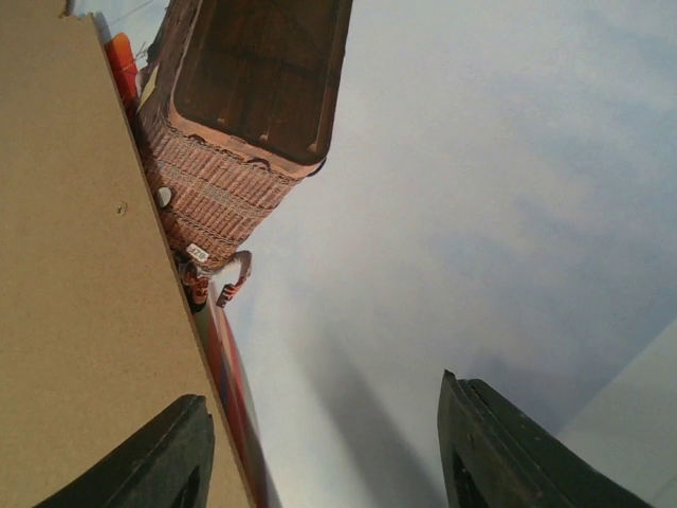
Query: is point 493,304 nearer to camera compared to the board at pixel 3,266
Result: yep
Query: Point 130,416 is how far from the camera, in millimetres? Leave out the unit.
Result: 137
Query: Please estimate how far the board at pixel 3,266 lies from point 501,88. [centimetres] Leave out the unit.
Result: 20.6
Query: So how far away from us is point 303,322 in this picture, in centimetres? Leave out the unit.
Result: 12.2
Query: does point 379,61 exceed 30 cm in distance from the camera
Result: nope
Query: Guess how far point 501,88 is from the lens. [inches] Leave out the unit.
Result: 4.5
